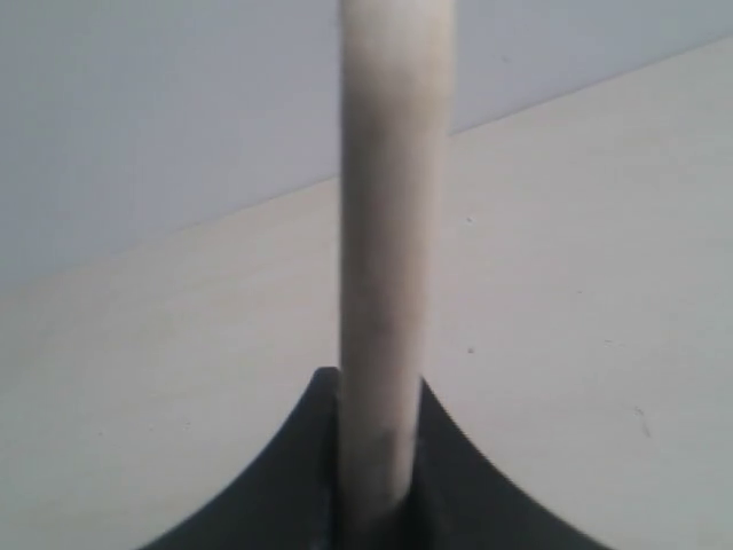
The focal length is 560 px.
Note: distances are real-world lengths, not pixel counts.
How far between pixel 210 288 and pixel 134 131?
0.153 meters

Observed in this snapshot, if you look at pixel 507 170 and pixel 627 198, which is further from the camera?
pixel 507 170

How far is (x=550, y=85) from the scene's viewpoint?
43.4 cm

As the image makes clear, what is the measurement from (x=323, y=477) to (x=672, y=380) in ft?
0.644

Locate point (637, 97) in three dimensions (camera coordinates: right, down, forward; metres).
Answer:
(0.194, -0.110, 0.405)

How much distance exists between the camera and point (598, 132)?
0.387 metres

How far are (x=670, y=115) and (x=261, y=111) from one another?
0.971ft

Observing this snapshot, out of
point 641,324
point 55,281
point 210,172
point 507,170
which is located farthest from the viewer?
point 55,281

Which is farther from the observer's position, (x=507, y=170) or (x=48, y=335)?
(x=48, y=335)

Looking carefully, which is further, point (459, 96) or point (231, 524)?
point (459, 96)

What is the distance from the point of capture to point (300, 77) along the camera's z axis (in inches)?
17.20

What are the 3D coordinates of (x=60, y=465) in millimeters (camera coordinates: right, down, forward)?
(-183, 128, 342)

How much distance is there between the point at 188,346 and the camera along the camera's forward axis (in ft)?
1.256

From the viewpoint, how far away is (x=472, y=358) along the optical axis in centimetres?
27.7

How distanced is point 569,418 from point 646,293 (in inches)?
2.95

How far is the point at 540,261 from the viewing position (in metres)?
0.309

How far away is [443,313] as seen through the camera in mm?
308

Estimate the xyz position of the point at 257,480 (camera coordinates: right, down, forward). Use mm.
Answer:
(-15, 31, 77)

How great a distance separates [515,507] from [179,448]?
279 millimetres

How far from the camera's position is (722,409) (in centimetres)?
21.1

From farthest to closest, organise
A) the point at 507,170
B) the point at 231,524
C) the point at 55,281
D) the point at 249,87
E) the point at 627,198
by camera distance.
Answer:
1. the point at 55,281
2. the point at 249,87
3. the point at 507,170
4. the point at 627,198
5. the point at 231,524

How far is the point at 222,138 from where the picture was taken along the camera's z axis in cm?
47.3

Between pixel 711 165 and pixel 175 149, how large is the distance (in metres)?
0.391
